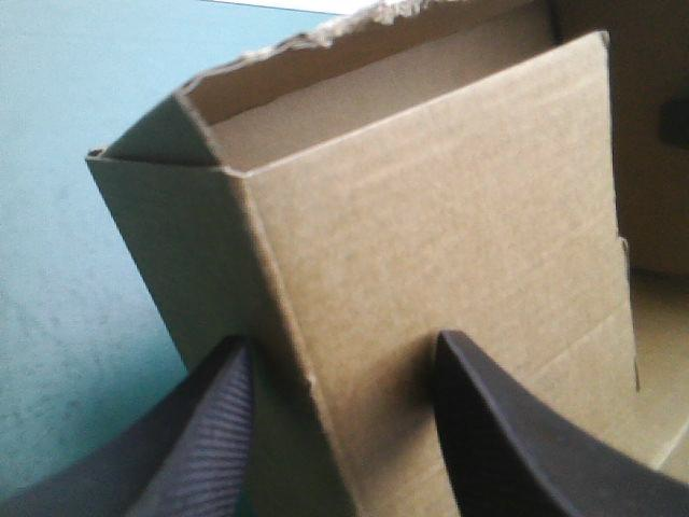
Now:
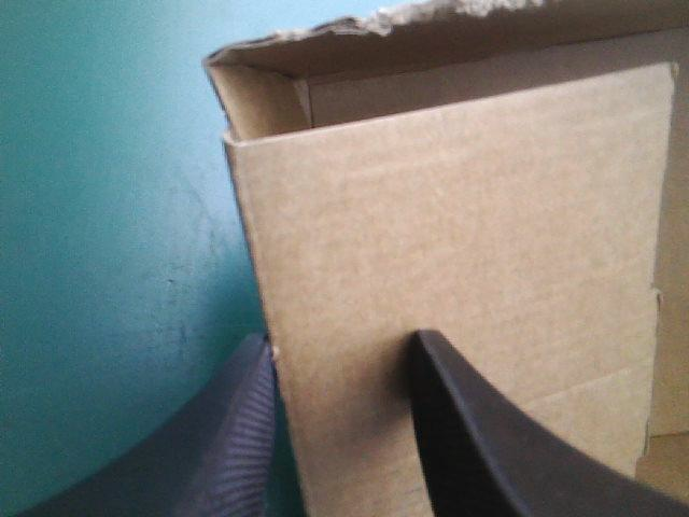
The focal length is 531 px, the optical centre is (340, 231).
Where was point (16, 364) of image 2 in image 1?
out of view
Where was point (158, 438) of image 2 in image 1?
on the gripper
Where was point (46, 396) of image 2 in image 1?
out of view
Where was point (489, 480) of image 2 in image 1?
on the gripper
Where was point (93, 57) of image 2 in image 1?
out of view
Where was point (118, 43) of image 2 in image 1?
out of view
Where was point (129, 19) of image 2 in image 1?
out of view
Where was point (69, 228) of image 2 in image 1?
out of view
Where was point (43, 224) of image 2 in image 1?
out of view
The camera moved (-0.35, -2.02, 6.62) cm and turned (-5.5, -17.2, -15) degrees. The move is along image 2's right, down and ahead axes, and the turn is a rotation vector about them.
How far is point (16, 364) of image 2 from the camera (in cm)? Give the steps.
Same point in image 1: out of view, so can't triangulate
Depth by eye ≈ 26.2 cm
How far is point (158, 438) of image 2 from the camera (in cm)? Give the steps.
Same point in image 1: it moves with the camera, so can't triangulate
Depth by eye ≈ 7.7 cm
